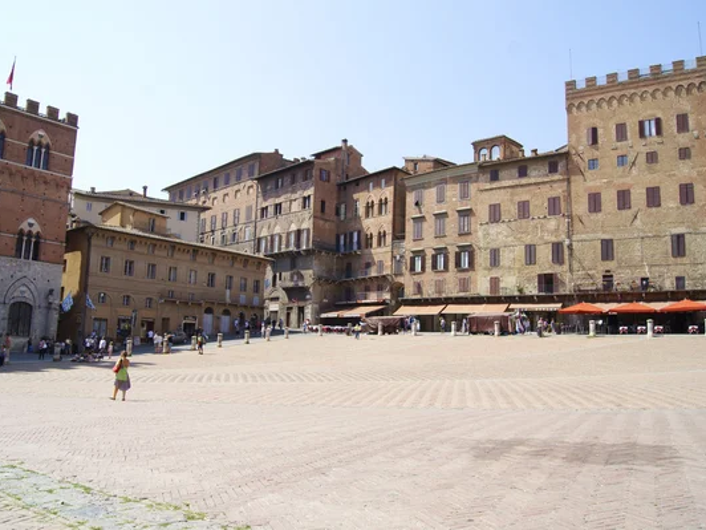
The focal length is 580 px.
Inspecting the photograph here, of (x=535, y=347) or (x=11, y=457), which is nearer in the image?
(x=11, y=457)

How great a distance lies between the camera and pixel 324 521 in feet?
18.8

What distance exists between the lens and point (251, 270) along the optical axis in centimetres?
5674

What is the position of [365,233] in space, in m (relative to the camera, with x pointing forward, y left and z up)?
(61.17, -1.32, 3.36)

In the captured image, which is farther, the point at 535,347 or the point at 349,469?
the point at 535,347

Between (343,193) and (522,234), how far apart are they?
848 inches

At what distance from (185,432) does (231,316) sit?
144ft

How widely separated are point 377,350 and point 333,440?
2464 cm

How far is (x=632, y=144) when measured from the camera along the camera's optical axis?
46820 mm

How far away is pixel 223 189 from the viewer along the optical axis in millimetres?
73298

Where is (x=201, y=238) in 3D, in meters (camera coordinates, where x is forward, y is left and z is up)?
(75.48, 19.92, 3.48)

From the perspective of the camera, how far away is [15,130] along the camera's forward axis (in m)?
39.8

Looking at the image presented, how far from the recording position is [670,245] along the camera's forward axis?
4413 cm

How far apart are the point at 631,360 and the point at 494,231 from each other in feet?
91.6

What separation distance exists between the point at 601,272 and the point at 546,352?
20414 mm

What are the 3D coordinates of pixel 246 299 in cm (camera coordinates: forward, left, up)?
(5555, 1029, -332)

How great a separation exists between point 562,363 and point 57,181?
36250 millimetres

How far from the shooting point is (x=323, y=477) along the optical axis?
7412mm

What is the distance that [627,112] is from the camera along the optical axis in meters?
47.3

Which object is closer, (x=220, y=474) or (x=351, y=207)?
(x=220, y=474)

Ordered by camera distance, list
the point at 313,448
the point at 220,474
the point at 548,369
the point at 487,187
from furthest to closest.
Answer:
the point at 487,187, the point at 548,369, the point at 313,448, the point at 220,474

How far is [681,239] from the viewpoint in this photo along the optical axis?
144 feet

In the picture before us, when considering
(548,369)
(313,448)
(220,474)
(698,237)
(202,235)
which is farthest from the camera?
(202,235)
